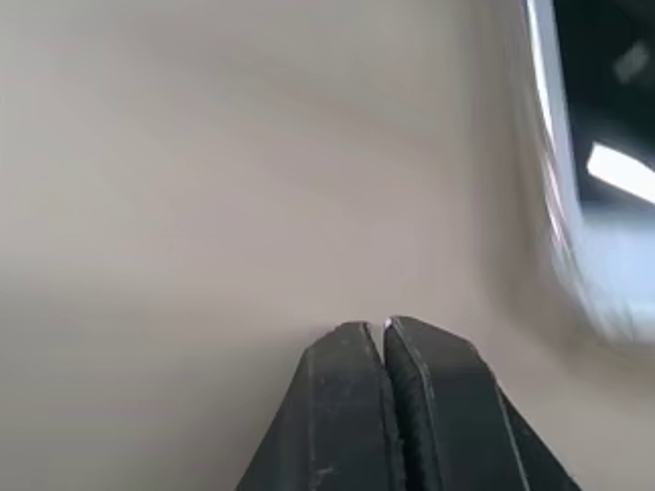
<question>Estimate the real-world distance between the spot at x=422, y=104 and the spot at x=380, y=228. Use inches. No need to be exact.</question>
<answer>1 inch</answer>
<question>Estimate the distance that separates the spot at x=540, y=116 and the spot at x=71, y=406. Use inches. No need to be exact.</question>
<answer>3 inches</answer>
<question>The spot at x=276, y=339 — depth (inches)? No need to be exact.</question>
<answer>4 inches</answer>
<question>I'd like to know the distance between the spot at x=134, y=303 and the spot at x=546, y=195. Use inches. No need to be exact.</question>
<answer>2 inches</answer>
